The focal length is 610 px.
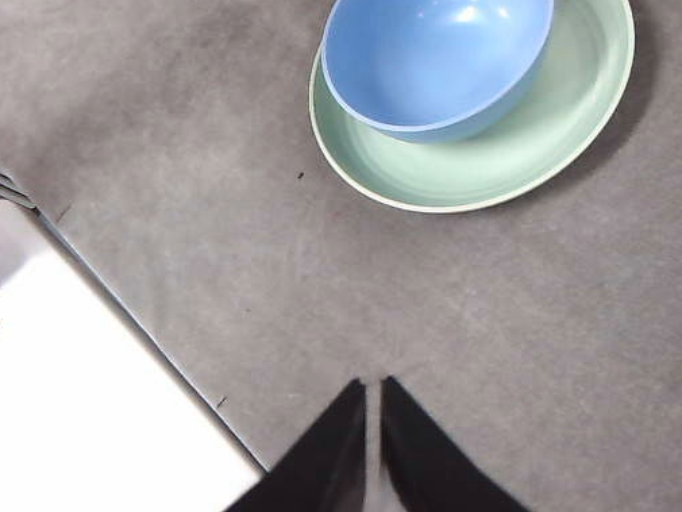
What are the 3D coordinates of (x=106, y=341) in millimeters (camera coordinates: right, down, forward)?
(-166, 60, 443)

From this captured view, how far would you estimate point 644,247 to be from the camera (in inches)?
12.49

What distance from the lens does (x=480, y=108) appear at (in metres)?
0.314

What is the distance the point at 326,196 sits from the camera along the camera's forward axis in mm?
410

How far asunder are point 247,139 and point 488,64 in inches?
7.09

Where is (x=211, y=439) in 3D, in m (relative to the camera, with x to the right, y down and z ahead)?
(-0.081, 0.115, 0.386)

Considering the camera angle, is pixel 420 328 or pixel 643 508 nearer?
pixel 643 508

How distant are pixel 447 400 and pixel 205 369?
16.2 centimetres

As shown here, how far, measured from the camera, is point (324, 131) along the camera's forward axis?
0.403 meters

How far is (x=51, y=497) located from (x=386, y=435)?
39.5cm

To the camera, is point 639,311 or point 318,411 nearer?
point 639,311

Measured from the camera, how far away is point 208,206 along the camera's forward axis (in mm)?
447

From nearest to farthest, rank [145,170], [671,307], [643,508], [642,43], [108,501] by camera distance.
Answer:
[643,508]
[671,307]
[642,43]
[108,501]
[145,170]

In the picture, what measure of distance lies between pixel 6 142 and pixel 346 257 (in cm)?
36.2

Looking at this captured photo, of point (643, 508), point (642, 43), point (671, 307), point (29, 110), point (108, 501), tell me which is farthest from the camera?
point (29, 110)

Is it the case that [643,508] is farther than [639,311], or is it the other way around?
[639,311]

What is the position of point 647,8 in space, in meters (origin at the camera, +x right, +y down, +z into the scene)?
(0.184, -0.149, 0.359)

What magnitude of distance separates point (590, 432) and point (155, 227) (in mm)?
325

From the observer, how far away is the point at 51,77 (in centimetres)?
56.4

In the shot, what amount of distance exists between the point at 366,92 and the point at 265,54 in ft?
0.415

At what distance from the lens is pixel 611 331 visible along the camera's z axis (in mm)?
312

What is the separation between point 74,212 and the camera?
1.632 feet

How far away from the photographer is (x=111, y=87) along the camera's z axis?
0.529 meters
